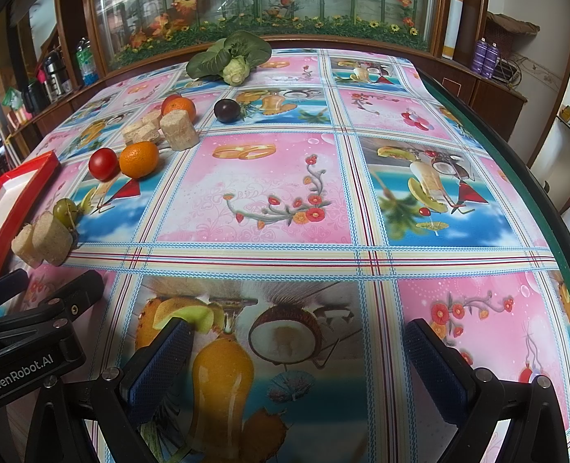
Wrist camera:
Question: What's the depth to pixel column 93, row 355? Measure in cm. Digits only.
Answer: 9.7

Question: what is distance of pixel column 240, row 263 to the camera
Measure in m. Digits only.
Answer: 0.134

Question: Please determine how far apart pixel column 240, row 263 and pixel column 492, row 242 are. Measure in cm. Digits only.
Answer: 17.2

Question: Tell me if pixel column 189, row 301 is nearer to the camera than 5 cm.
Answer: Nope

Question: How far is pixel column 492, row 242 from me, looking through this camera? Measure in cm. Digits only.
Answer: 13.5

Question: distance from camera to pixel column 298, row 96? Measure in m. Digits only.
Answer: 0.288

